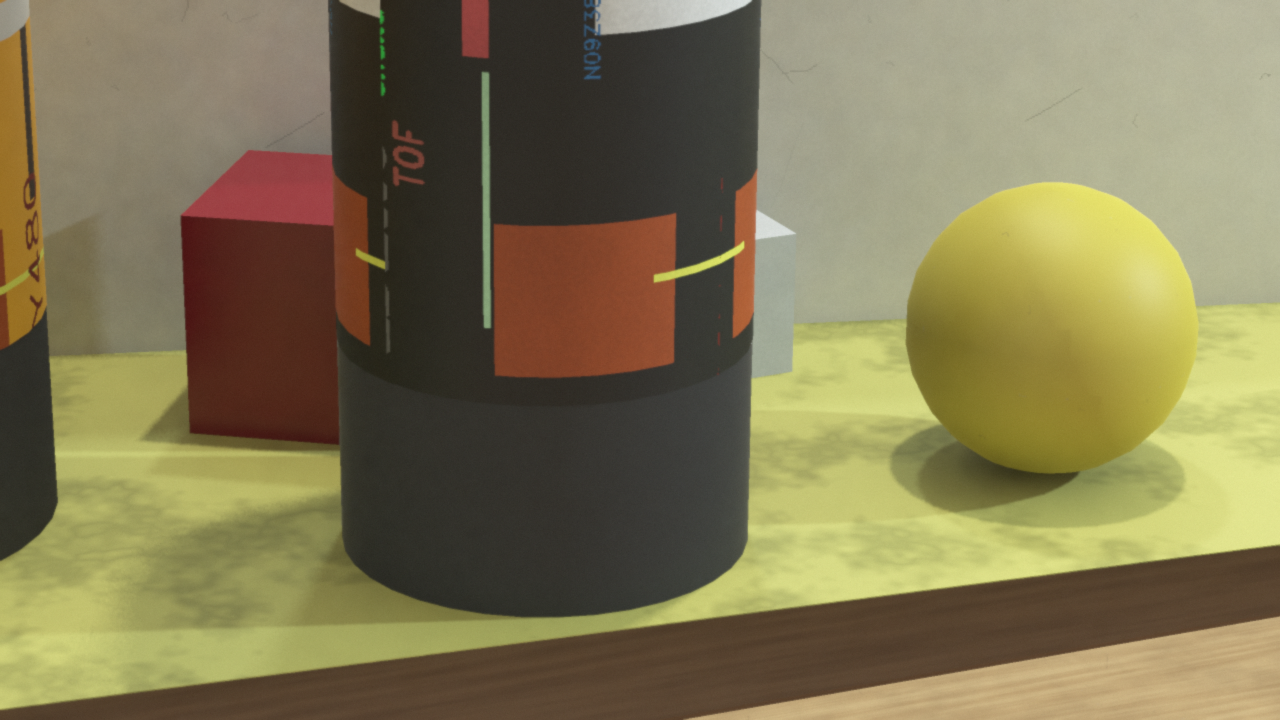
the ball at pixel column 1051, row 328 → pixel column 1160, row 209 length (m):
0.13
range to pixel column 863, row 291 (m):
0.70
further back: pixel column 743, row 335 or pixel column 945, row 220:
pixel column 945, row 220
pixel column 945, row 220 to pixel column 1006, row 423 straight line (m):
0.11
measured distance pixel column 863, row 291 to pixel column 403, row 716 (m):
0.19
depth reading for the ball at pixel column 1051, row 328 (m):
0.58
sensor-to-pixel column 1017, row 570 distance (m):
0.57
